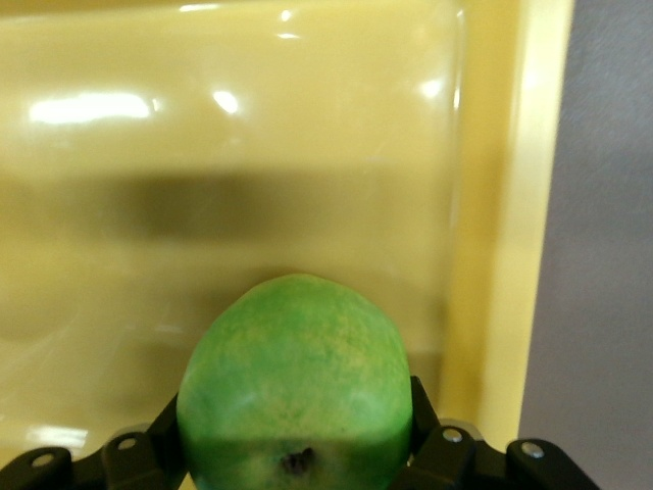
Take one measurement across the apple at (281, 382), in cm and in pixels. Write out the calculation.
Physical span: about 6.8 cm
Edges: (182, 382), (410, 382)
Span in the image = 410 - 182 = 228 px
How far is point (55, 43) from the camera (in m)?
0.15
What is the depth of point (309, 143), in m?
0.15
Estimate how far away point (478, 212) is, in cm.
13.1
